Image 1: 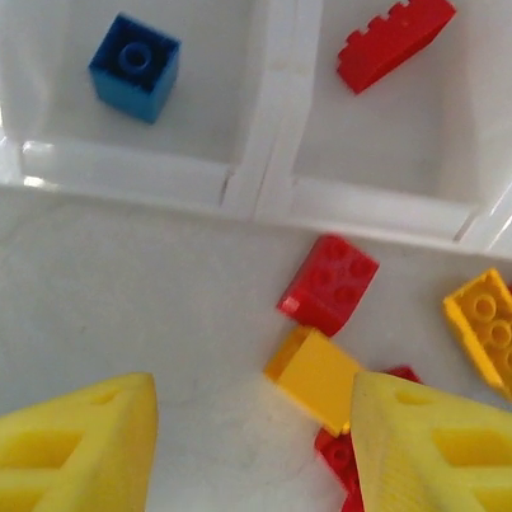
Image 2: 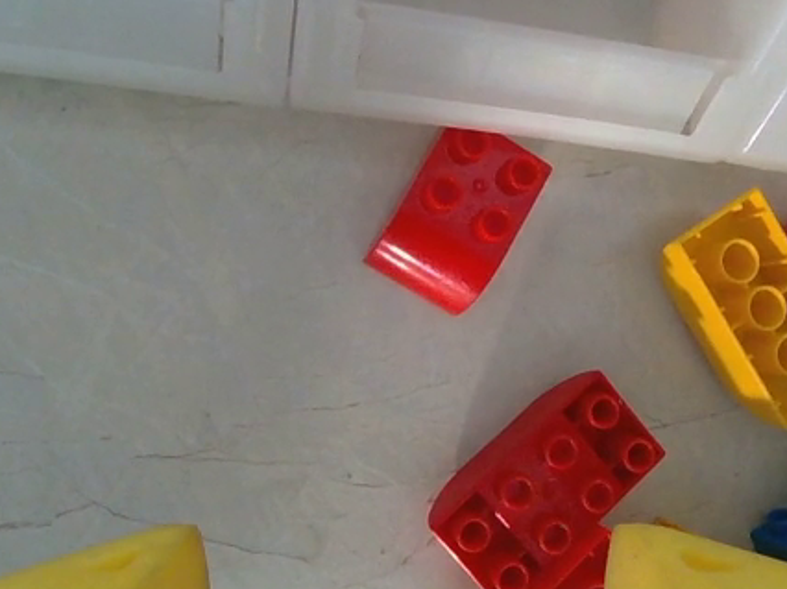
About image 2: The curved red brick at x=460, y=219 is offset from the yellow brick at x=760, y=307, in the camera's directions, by 0.090 meters to the left, 0.024 meters up and 0.018 meters back.
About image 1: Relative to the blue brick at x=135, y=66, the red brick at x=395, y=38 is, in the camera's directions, 0.132 meters to the right, 0.023 meters up and 0.028 meters forward.
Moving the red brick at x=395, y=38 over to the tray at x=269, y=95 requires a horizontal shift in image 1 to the left.
